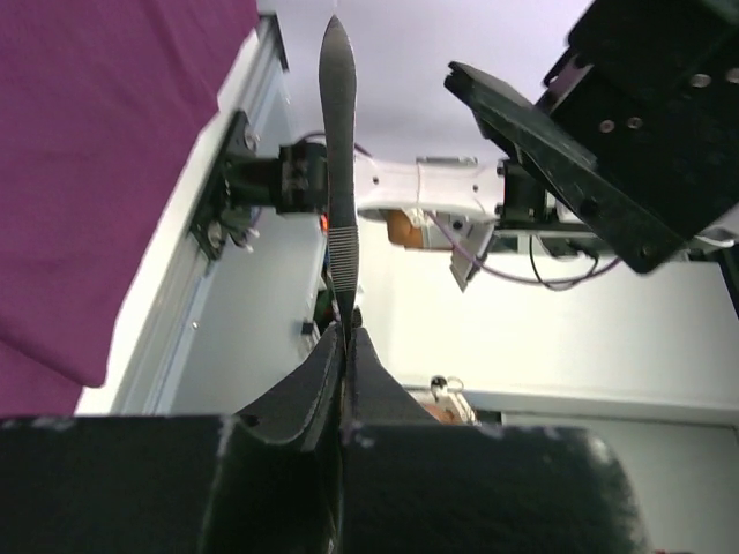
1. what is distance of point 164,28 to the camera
16.0 inches
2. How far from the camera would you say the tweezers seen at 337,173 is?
4.6 inches
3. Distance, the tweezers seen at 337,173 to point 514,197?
18.2 inches
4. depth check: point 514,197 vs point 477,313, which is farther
Point 477,313
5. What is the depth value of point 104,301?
13.6 inches
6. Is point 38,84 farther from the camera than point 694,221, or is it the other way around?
Point 38,84
